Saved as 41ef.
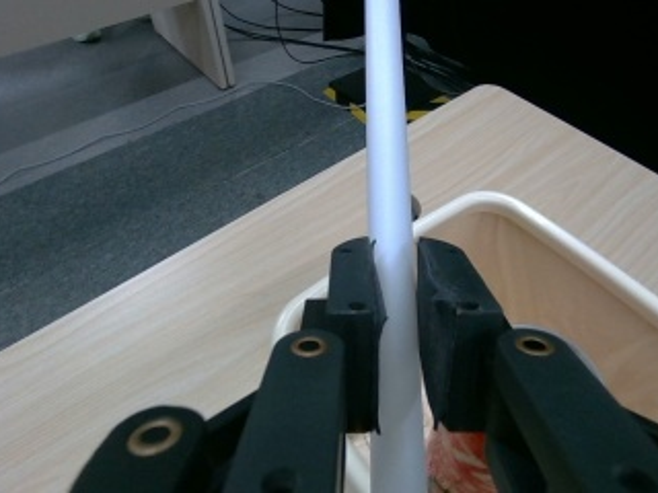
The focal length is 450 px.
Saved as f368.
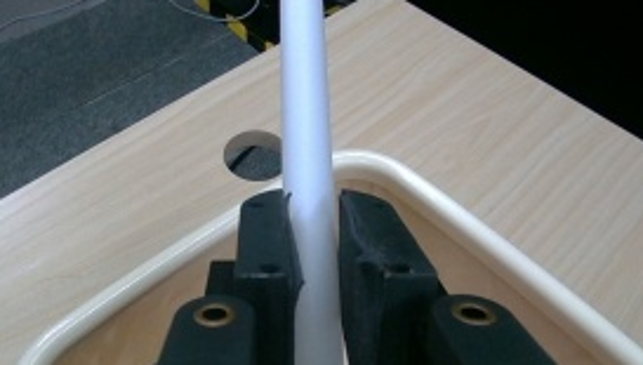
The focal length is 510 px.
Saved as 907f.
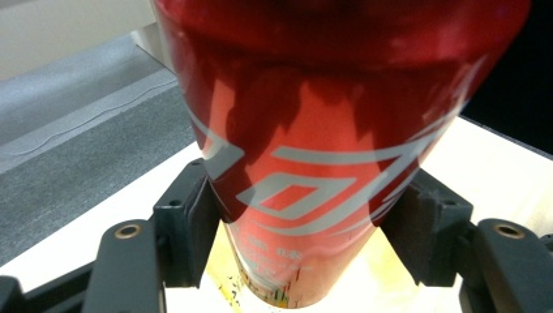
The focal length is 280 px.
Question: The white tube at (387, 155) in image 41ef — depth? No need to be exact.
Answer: Maybe 13 centimetres.

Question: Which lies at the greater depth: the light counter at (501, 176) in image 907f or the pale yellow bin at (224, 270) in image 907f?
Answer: That's the light counter.

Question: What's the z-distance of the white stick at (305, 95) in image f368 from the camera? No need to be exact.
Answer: It's 13 centimetres away.

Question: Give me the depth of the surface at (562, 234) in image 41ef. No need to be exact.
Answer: 22 centimetres, roughly.

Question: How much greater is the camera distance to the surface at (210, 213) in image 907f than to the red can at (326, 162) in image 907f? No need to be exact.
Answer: 4 centimetres more distance.

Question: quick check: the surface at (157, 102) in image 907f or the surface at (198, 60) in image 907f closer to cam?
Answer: The nearer one is the surface at (198, 60) in image 907f.

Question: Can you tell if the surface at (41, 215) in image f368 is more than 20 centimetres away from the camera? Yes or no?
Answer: Yes

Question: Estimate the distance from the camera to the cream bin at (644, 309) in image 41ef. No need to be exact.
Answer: Close to 20 centimetres.

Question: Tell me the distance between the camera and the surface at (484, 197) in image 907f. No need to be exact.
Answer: 37 centimetres or so.

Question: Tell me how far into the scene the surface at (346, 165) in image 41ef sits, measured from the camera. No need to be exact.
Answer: Close to 47 centimetres.

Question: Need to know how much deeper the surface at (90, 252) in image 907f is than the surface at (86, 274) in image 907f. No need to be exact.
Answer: Roughly 28 centimetres farther from the camera.

